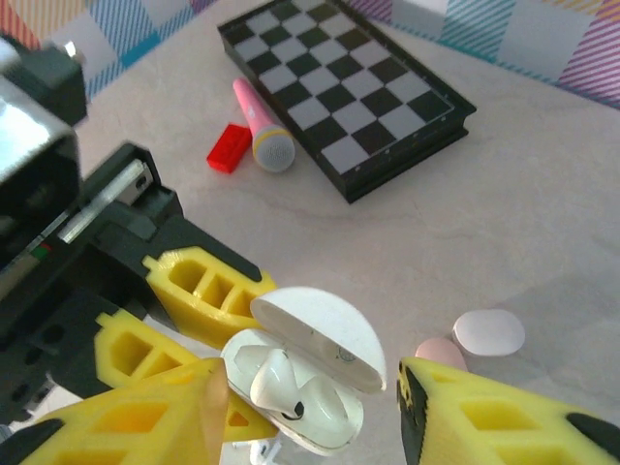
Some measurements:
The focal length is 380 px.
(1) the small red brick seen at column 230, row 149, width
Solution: I'd estimate 0.038 metres.
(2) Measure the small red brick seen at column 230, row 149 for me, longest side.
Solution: Estimated 0.069 metres.
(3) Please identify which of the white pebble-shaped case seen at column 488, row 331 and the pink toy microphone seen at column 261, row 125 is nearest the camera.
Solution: That would be the white pebble-shaped case.
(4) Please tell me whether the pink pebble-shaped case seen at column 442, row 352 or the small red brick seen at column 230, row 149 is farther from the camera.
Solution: The small red brick is further.
